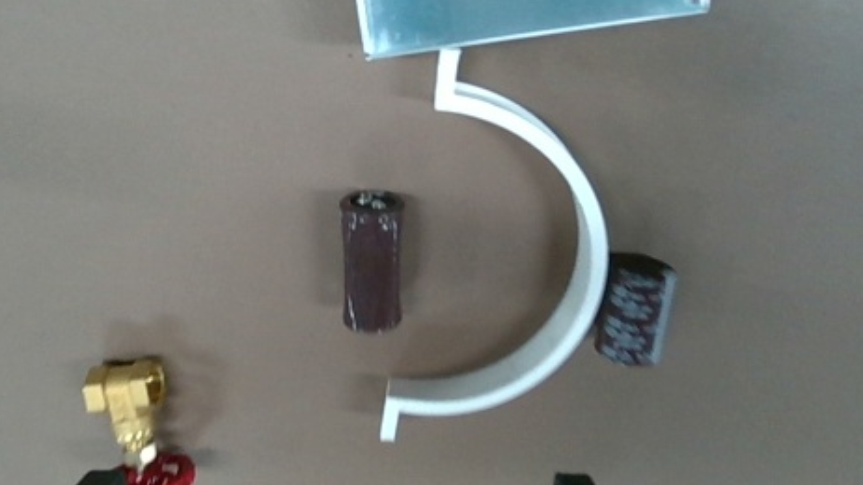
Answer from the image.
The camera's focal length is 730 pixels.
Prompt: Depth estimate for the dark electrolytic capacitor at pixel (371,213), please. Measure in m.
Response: ~0.319 m

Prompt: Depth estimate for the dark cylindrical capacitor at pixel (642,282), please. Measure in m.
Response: ~0.325 m

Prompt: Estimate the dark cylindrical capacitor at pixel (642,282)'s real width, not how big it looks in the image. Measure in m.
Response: ~0.030 m

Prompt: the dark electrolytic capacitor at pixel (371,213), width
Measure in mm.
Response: ~24 mm

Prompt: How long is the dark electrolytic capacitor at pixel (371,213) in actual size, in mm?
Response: ~66 mm

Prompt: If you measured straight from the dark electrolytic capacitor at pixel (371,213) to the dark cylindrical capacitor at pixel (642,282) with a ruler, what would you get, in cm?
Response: ~12.6 cm

